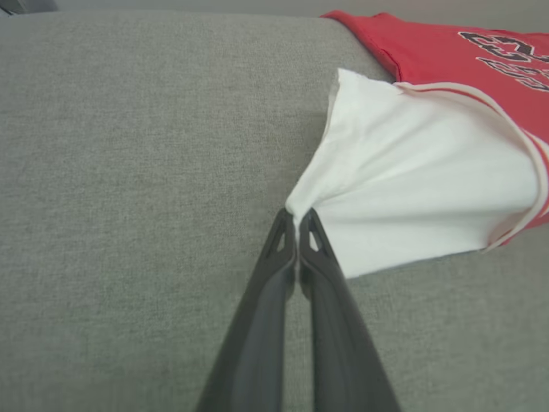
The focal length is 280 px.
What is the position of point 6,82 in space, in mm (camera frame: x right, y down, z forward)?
(-175, -81, 177)

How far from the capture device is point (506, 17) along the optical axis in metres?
0.461

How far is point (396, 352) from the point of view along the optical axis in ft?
0.458

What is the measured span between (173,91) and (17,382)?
17.1cm

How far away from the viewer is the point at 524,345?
14.8 centimetres

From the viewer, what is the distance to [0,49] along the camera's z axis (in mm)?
190

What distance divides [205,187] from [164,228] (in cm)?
3.1

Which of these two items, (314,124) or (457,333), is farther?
(314,124)

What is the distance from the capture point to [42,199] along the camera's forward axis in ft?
0.490

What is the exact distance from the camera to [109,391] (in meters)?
0.123

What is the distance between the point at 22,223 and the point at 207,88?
5.10 inches

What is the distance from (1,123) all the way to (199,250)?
0.146 meters

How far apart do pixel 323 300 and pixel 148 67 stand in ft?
0.642

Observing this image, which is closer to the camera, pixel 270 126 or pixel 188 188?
pixel 188 188

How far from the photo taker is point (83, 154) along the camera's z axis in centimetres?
16.1

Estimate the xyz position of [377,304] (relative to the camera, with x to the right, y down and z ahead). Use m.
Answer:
(0.054, 0.052, 0.146)

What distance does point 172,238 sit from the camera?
14.8 cm

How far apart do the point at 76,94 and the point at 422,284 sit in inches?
9.42

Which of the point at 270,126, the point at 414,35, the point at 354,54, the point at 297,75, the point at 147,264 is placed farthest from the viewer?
the point at 414,35

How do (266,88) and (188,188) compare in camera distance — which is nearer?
(188,188)

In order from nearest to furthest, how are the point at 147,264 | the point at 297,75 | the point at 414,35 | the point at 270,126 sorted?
the point at 147,264 → the point at 270,126 → the point at 297,75 → the point at 414,35

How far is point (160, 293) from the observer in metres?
0.138

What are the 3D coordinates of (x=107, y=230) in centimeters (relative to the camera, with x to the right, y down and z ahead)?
(-8.6, 1.3, 14.6)
